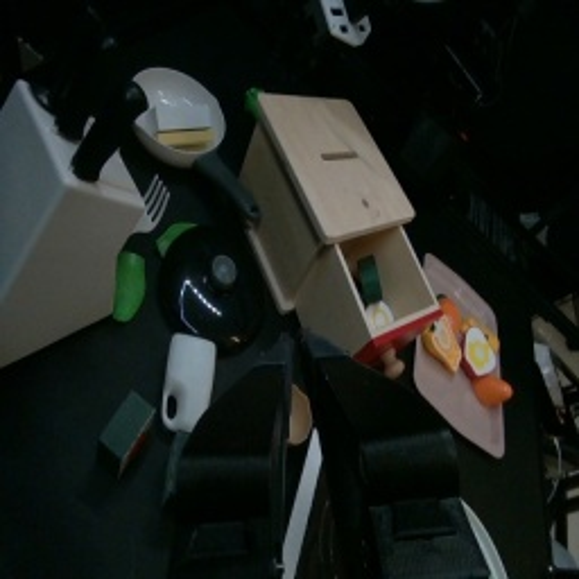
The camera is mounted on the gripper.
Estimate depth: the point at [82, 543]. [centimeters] 24.9 cm.
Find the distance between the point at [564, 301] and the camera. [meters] 0.791 m.
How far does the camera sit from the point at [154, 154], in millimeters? 411 mm.
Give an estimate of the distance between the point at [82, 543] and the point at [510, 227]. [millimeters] 872 mm.
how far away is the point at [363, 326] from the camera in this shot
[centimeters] 33.0 cm.
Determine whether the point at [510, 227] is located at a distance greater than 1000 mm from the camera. No.
